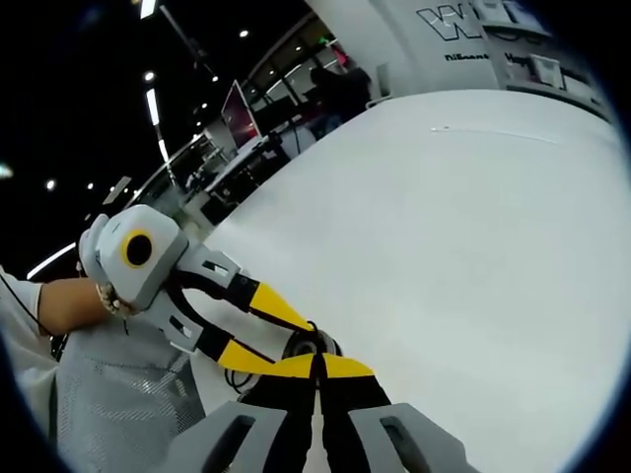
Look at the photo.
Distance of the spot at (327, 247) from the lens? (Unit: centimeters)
23.2
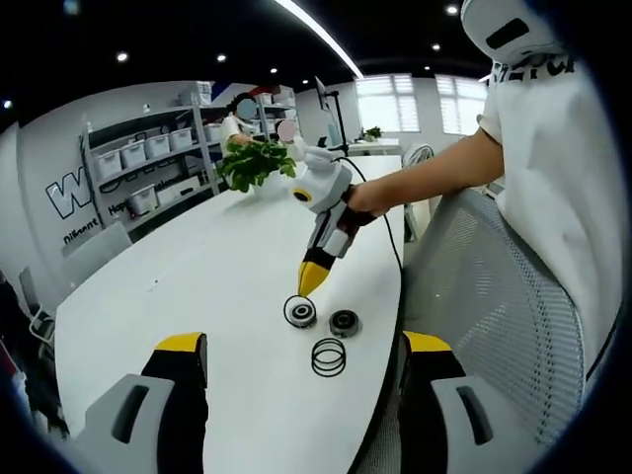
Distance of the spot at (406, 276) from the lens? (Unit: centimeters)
36.6
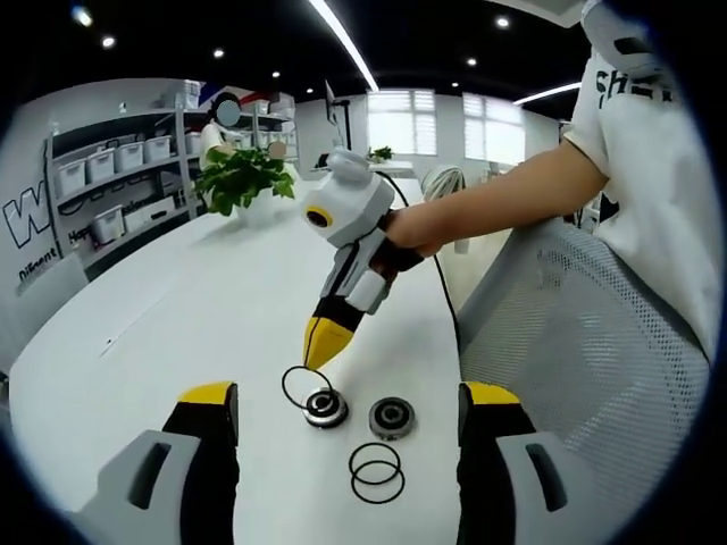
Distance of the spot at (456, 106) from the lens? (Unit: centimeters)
423.4
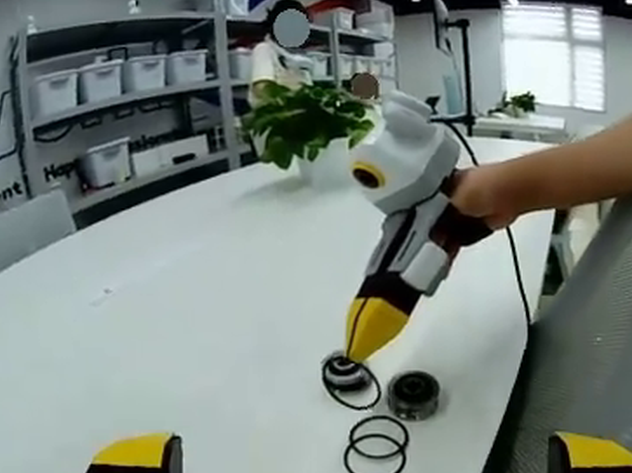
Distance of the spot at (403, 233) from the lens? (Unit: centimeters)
28.7
